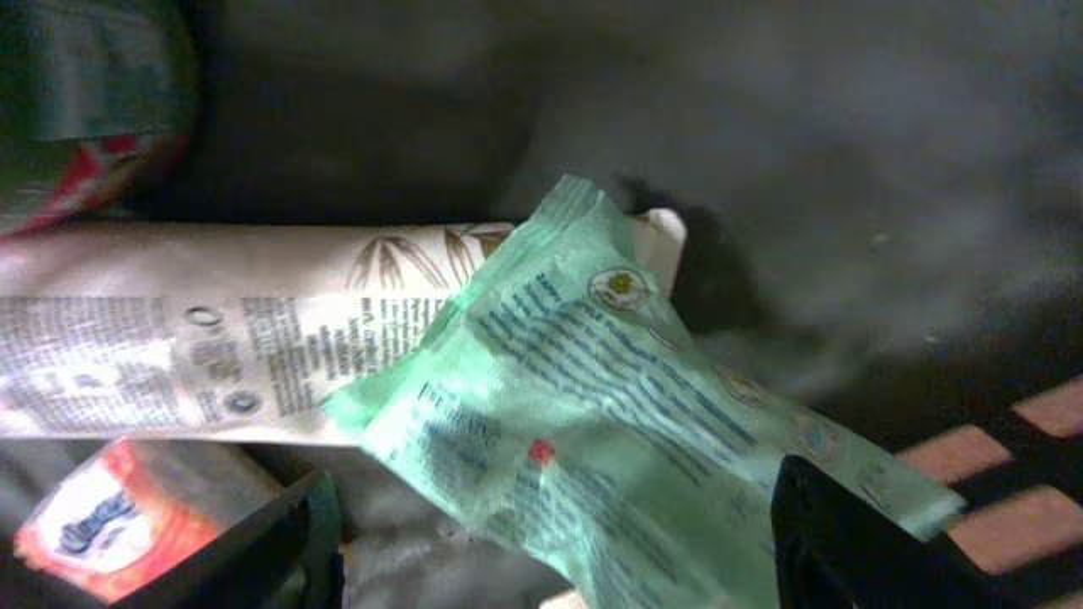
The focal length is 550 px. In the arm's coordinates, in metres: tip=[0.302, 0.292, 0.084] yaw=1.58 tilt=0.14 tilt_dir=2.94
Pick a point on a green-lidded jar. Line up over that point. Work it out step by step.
Green-lidded jar: at (95, 53)
Going straight down, the gripper lands at: (536, 447)
Gap right in the picture ≈ -0.078 m
Gap up in the picture ≈ 0.073 m
Picture right, in the arm's axes = (cos(yaw), sin(yaw)) = (cos(1.58), sin(1.58)) = (-0.009, 1.000)
Picture up, in the arm's axes = (-sin(yaw), cos(yaw)) = (-1.000, -0.009)
Move = gap right × picture right + gap up × picture up = -0.078 × (-0.009, 1.000) + 0.073 × (-1.000, -0.009) = (-0.072, -0.079) m
Goal = tip + move = (0.302, 0.292) + (-0.072, -0.079) = (0.230, 0.213) m
Distance to move = √((-0.072)² + (-0.079)²) = 0.107 m
Already lined up (within 0.02 m)? 0.107 ≥ 0.02, so no
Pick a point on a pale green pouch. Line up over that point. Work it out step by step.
Pale green pouch: at (559, 420)
Going straight down, the gripper lands at: (536, 447)
Gap right in the picture ≈ 0.005 m
Gap up in the picture ≈ 0.005 m
Picture right, in the arm's axes = (cos(yaw), sin(yaw)) = (cos(1.58), sin(1.58)) = (-0.009, 1.000)
Picture up, in the arm's axes = (-sin(yaw), cos(yaw)) = (-1.000, -0.009)
Move = gap right × picture right + gap up × picture up = 0.005 × (-0.009, 1.000) + 0.005 × (-1.000, -0.009) = (-0.005, 0.005) m
Goal = tip + move = (0.302, 0.292) + (-0.005, 0.005) = (0.297, 0.297) m
Distance to move = √((-0.005)² + 0.005²) = 0.007 m
Already lined up (within 0.02 m)? 0.007 < 0.02, so yes
